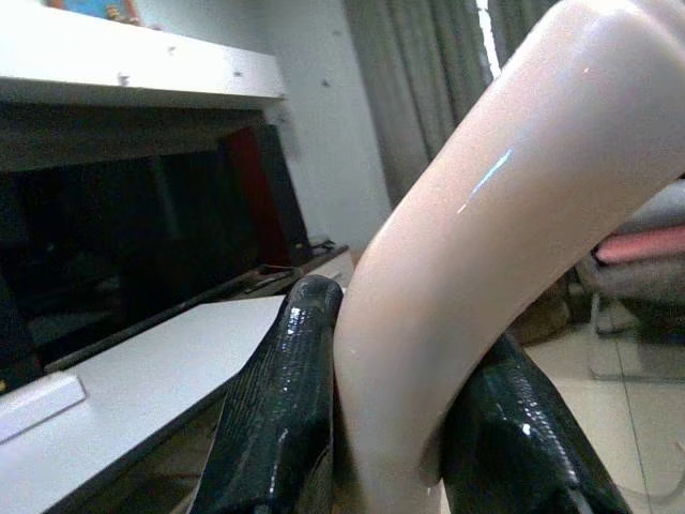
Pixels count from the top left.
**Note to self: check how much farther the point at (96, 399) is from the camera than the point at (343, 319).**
around 84 cm

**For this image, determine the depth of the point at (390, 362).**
around 6 cm

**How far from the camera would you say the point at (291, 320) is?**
around 7 cm

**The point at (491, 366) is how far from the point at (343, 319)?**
around 2 cm

